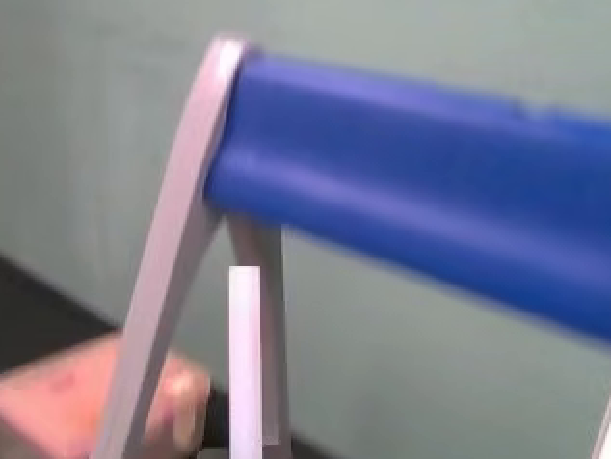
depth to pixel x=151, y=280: 0.35 m
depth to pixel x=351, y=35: 0.76 m
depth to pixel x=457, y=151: 0.28 m
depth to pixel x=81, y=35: 1.06 m
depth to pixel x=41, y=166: 1.21 m
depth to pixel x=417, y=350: 0.79 m
